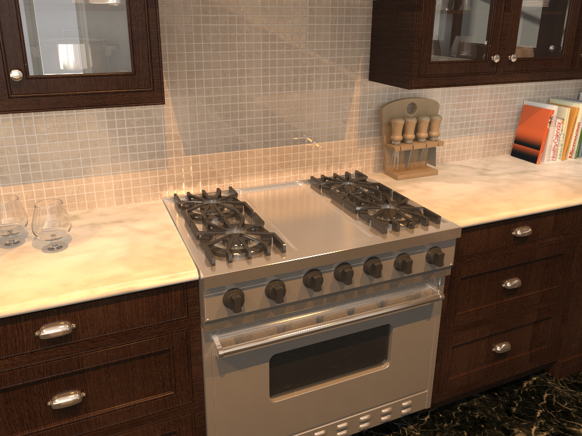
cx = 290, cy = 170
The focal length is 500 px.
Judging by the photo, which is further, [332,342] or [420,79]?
[420,79]

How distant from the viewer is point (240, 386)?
5.31ft

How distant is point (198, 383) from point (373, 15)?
1.56 m

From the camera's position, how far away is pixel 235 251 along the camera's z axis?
153 cm

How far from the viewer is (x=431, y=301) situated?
179 cm

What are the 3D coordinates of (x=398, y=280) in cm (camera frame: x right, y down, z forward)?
(37, 38, 172)

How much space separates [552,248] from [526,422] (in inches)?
28.9

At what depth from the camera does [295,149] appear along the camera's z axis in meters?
2.16

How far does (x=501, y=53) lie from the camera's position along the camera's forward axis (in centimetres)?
207

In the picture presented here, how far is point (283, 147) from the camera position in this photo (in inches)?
84.0

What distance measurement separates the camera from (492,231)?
6.26 feet

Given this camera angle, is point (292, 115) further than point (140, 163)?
Yes

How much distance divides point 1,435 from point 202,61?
1333 millimetres

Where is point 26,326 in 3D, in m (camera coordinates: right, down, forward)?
(-0.69, 0.41, 1.31)

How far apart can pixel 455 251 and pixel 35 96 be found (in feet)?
4.91

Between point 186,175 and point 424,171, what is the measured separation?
3.49 ft

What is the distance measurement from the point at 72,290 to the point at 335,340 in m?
0.89

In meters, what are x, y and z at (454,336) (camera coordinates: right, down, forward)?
(0.65, 0.66, 1.99)

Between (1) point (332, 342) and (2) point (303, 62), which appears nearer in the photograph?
(1) point (332, 342)

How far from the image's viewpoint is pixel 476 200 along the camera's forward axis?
6.57 feet

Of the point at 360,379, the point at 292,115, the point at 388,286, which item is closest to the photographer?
the point at 388,286

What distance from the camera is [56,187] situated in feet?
5.96

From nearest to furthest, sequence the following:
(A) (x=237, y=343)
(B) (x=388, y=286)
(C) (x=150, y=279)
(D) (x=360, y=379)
(C) (x=150, y=279), (A) (x=237, y=343), (B) (x=388, y=286), (D) (x=360, y=379)
